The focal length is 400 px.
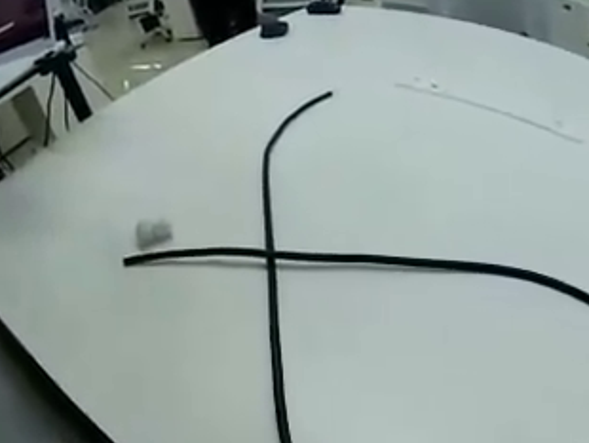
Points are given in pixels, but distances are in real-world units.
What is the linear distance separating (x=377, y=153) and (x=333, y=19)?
695 mm

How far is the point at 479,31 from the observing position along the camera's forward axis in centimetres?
86.7

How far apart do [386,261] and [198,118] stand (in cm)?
35.7

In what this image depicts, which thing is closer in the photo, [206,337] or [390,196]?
[206,337]

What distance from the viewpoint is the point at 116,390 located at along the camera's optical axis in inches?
9.09

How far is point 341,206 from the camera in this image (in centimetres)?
35.8

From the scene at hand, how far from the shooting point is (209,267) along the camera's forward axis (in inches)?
12.34

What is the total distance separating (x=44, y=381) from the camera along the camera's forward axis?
0.842 feet

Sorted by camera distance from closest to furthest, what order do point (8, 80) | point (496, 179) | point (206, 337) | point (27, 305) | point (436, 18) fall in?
point (206, 337), point (27, 305), point (496, 179), point (8, 80), point (436, 18)

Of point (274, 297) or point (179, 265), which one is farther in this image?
point (179, 265)

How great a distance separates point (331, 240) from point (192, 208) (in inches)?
5.50

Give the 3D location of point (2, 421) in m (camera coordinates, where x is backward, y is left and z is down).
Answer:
(-0.196, 0.198, 0.133)

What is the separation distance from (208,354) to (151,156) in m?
0.30

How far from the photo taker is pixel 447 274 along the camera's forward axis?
0.29 metres

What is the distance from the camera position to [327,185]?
0.38 metres

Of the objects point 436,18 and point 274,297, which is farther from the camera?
point 436,18

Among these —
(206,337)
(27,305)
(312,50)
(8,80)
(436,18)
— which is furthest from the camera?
(436,18)

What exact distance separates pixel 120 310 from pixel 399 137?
34.6 cm

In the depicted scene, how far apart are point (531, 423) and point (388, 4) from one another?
2.42 meters

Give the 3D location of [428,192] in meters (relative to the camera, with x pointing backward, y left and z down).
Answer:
(-0.365, -0.127, -0.030)

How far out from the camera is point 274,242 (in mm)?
329

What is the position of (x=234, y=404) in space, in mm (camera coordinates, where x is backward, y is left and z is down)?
(-221, 34, 109)

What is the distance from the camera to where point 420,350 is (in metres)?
0.24
